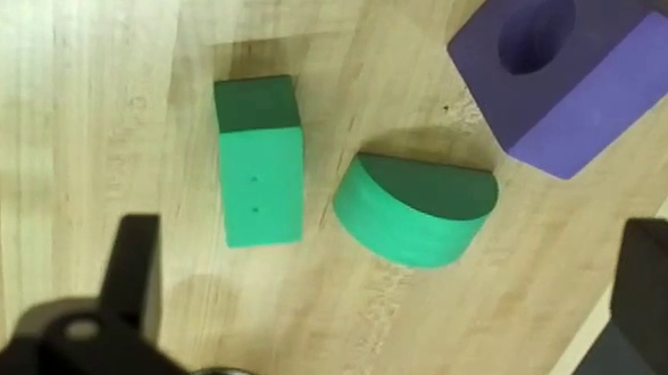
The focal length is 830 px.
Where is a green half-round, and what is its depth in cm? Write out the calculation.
Location: (411, 203)
Edge pixels: (334, 202), (483, 223)
Size in the image = sqrt((483 - 334)**2 + (223 - 202)**2) = 150 px
True size ~ 7.4 cm
Depth = focal length * true size / size in the image = 830 * 7.4 / 150 = 40.9 cm
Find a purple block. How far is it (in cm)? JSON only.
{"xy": [578, 44], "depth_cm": 31.6}
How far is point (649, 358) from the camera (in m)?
0.149
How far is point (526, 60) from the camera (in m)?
0.349
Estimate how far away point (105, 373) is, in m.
0.104
